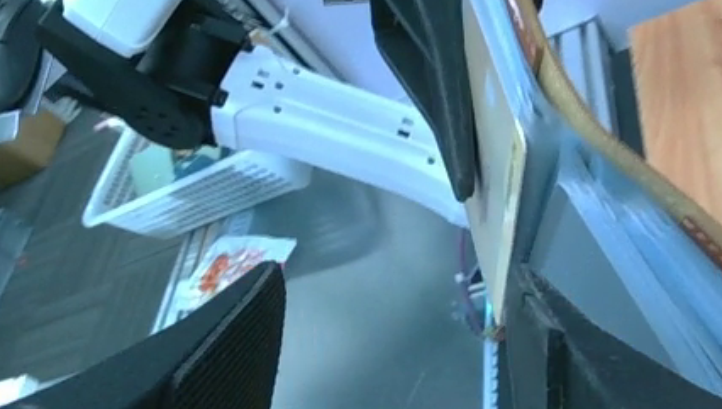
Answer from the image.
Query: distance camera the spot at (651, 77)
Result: About 25.9 inches
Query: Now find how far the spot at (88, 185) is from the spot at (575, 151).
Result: About 145.6 inches
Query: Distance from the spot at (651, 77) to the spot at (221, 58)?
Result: About 15.6 inches
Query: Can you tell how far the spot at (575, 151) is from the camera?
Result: About 5.5 inches
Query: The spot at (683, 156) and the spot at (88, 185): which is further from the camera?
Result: The spot at (88, 185)
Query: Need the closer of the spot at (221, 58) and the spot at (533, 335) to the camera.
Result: The spot at (533, 335)
